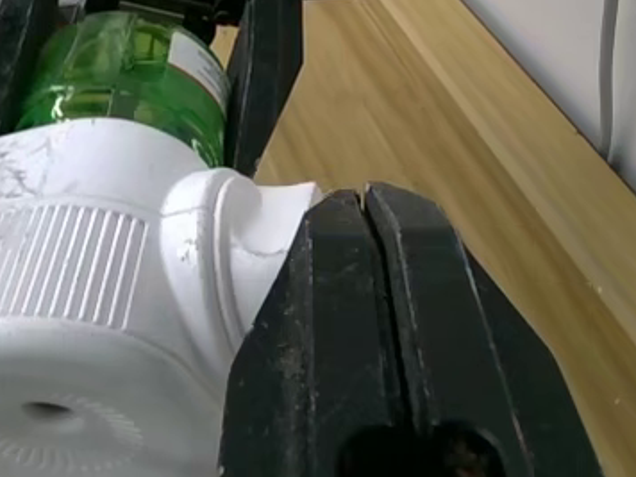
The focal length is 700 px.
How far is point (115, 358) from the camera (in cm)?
8.2
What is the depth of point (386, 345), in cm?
6.4
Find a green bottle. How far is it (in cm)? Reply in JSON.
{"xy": [104, 50], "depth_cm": 14.5}
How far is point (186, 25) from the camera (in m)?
0.183
